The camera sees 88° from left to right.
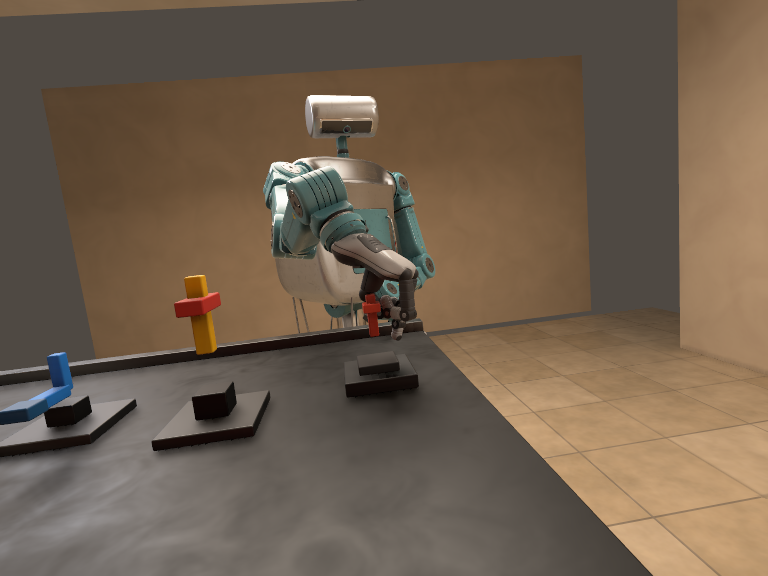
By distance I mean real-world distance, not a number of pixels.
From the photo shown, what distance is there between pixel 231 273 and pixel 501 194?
2.999 meters

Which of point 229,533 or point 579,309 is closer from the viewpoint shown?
point 229,533

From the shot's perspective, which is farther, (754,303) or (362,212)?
(754,303)

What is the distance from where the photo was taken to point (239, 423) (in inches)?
16.30

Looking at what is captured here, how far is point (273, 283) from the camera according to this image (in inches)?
164.88

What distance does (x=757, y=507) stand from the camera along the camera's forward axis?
1441 millimetres

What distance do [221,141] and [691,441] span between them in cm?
430.5

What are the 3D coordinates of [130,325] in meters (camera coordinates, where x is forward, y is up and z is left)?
(4.075, -0.383, 2.591)

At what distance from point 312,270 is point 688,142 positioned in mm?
3096

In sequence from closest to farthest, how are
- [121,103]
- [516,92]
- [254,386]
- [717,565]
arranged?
[254,386] < [717,565] < [121,103] < [516,92]

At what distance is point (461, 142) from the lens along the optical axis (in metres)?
4.238

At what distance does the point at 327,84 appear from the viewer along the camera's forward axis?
4018 millimetres

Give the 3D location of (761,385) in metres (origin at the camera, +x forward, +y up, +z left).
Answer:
(2.367, -0.579, -2.240)

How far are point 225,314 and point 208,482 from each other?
412.3cm

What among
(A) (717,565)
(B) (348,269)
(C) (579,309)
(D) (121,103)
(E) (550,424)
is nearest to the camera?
(B) (348,269)

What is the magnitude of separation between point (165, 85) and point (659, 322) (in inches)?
208.98

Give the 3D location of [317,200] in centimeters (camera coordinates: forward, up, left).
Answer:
(53.4, 11.7, 8.9)

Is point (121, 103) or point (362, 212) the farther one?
point (121, 103)

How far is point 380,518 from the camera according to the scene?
270mm

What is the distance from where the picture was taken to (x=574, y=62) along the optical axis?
427.4 centimetres

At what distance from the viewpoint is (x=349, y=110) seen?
114.1 cm

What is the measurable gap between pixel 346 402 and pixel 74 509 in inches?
10.08

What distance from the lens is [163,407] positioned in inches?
20.22
